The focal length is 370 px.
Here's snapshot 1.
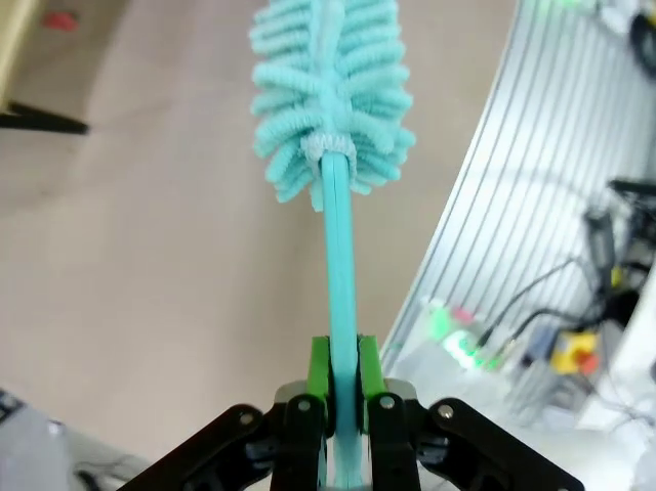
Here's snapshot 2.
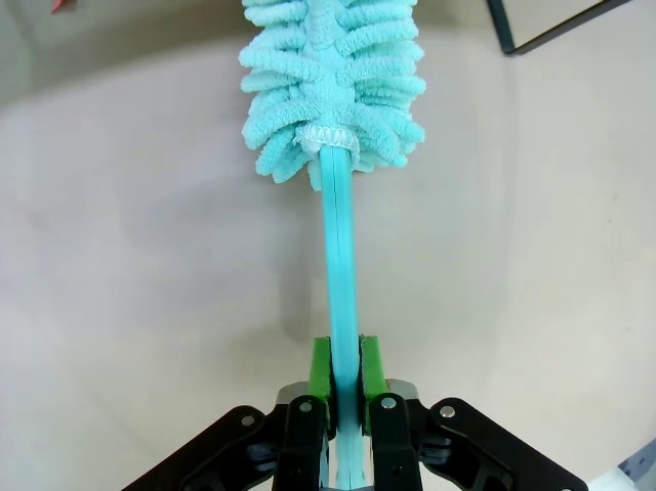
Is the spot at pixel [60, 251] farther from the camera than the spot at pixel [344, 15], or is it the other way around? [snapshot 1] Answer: the spot at pixel [60, 251]
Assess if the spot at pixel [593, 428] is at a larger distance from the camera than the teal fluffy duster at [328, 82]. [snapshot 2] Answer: Yes.
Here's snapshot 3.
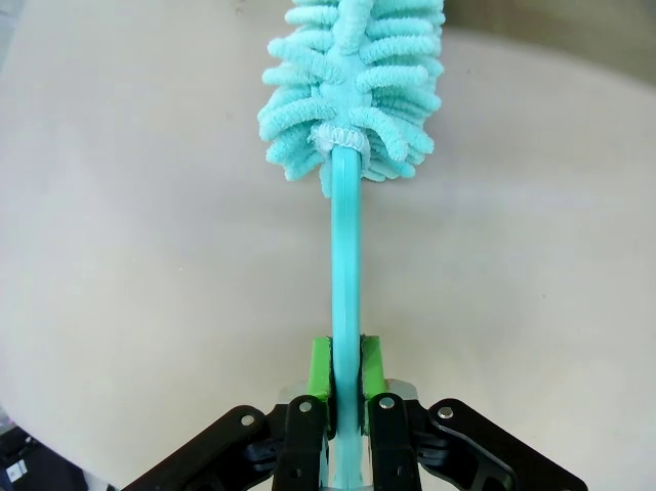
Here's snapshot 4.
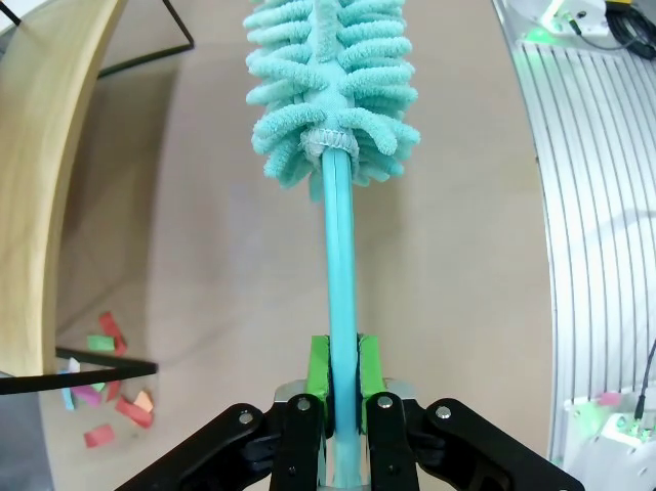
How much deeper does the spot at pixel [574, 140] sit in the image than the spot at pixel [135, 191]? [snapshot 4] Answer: My estimate is 100 millimetres.
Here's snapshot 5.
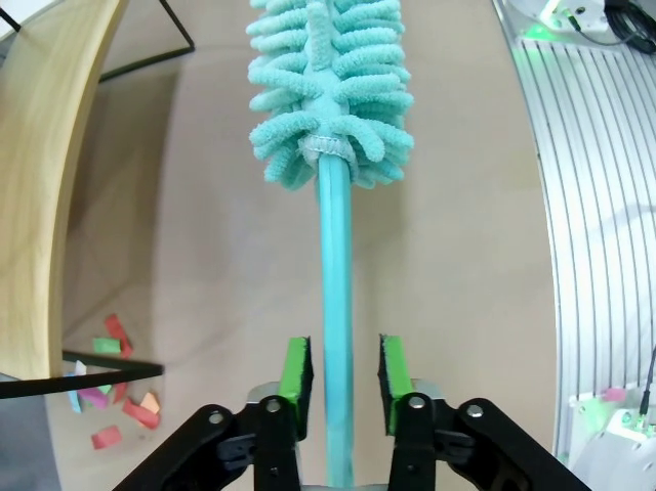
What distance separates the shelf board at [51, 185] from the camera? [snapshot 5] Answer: The shelf board at [51, 185] sits about 218 millimetres away.
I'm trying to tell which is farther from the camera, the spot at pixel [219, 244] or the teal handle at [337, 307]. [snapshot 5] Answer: Probably the spot at pixel [219, 244].
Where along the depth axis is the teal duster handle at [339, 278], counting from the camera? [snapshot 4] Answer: That's 121 millimetres.
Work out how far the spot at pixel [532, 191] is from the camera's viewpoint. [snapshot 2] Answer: Around 213 millimetres.
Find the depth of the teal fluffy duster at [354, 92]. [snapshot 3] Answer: It's 122 millimetres away.
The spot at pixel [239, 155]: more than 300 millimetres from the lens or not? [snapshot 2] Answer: No.
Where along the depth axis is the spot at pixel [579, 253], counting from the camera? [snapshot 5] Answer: That's 452 millimetres.
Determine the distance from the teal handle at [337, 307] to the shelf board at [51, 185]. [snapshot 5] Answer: They're about 239 millimetres apart.
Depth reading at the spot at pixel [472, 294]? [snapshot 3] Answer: 205 millimetres or so.
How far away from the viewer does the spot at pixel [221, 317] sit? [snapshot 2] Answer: I'd say 196 millimetres.
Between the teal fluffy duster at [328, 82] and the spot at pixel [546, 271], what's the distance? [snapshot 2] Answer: Looks like 192 millimetres.
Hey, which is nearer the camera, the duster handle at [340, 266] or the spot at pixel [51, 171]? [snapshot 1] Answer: The duster handle at [340, 266] is closer to the camera.
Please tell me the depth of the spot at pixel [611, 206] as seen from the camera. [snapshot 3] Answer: Depth: 186 millimetres.
